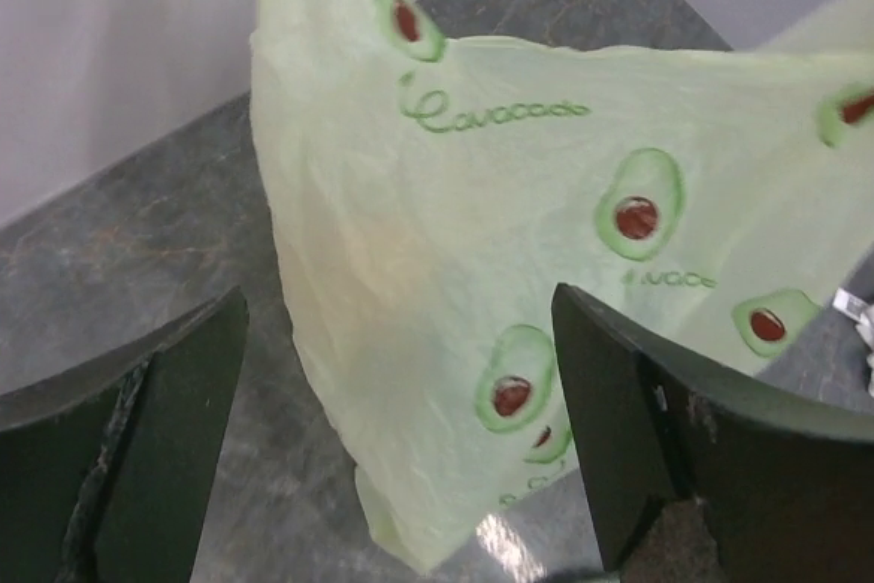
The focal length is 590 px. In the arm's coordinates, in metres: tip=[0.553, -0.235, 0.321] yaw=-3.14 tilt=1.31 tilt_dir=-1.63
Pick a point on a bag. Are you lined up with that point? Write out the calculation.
Bag: pixel (450, 178)
Spot straight below the gripper: (311, 420)
Error right in the picture ≈ 0.045 m
Error up in the picture ≈ 0.091 m
Picture right, in the arm's axes = (cos(yaw), sin(yaw)) = (cos(-3.14), sin(-3.14)) = (-1.000, -0.002)
Picture up, in the arm's axes = (-sin(yaw), cos(yaw)) = (0.002, -1.000)
Move = error right × picture right + error up × picture up = 0.045 × (-1.000, -0.002) + 0.091 × (0.002, -1.000) = (-0.045, -0.091) m
Goal = tip + move = (0.553, -0.235) + (-0.045, -0.091) = (0.508, -0.326) m
Length of the move = √((-0.045)² + (-0.091)²) = 0.102 m
Lined up (within 0.02 m)? 0.102 ≥ 0.02, so no
